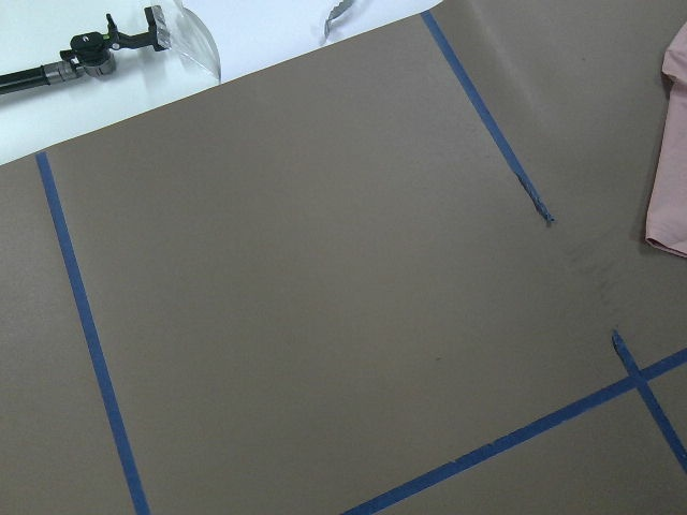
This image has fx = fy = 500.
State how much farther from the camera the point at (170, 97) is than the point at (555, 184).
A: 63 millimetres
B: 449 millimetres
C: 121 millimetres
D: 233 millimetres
C
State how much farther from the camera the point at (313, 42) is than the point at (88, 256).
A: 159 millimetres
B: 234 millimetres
A
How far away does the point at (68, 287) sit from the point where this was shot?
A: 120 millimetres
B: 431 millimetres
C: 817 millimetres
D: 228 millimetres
B
